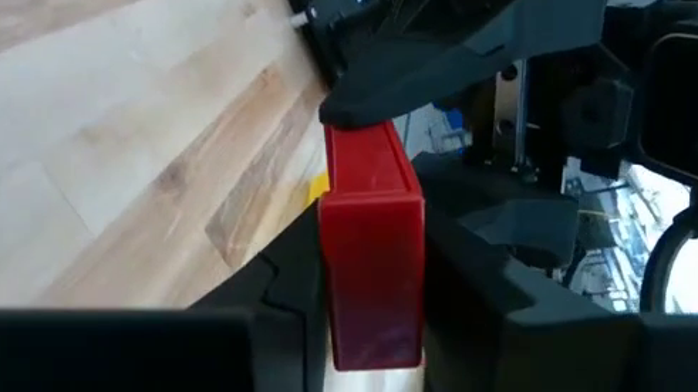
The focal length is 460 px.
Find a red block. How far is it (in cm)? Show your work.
Position in the image: (371, 206)
Edge pixels: (321, 248), (423, 244)
Apparent size = sqrt((423 - 321)^2 + (248 - 244)^2) = 102 px
Physical size ≈ 1.7 cm
Depth = focal length * physical size / apparent size = 460 * 1.7 / 102 = 7.7 cm
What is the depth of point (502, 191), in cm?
14.5
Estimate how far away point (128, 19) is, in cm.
26.8
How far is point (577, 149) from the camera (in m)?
0.157
